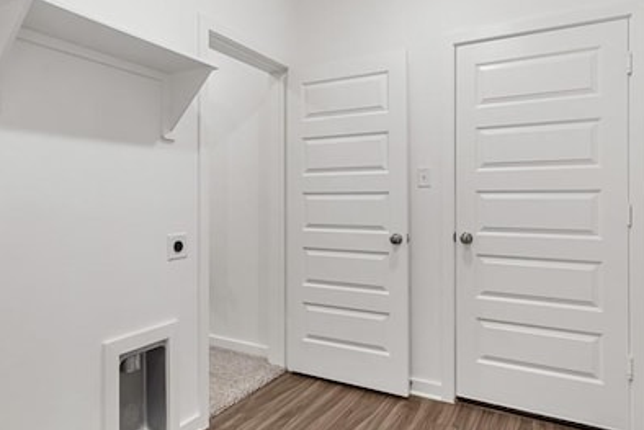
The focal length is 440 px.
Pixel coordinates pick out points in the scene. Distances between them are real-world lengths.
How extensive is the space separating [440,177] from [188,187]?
1420mm

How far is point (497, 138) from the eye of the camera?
2.46 meters

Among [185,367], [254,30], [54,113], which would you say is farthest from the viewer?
[254,30]

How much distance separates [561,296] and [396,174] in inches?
42.4

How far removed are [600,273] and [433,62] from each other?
4.71 feet

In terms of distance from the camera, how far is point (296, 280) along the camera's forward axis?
293 centimetres

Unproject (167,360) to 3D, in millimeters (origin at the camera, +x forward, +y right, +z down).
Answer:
(1972, -717, 673)

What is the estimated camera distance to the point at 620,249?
222cm

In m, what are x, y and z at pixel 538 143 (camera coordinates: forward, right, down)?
(2.37, 1.11, -0.37)

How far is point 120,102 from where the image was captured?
179 centimetres

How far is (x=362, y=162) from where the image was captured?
273 centimetres

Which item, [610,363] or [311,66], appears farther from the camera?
[311,66]

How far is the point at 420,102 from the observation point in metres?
2.67

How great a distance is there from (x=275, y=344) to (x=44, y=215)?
1.89 meters

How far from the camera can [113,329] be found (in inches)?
68.6

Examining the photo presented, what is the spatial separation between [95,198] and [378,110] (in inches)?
66.4

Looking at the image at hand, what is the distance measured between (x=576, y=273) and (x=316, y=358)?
1.58m

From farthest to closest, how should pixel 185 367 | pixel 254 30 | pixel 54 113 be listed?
pixel 254 30 → pixel 185 367 → pixel 54 113

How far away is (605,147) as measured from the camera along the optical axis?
88.6 inches

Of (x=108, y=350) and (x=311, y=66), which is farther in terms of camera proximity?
(x=311, y=66)

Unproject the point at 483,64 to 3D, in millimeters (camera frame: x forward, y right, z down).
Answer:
(2510, 872, -820)

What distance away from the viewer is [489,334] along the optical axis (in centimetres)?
249

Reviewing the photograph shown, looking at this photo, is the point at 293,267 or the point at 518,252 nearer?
the point at 518,252
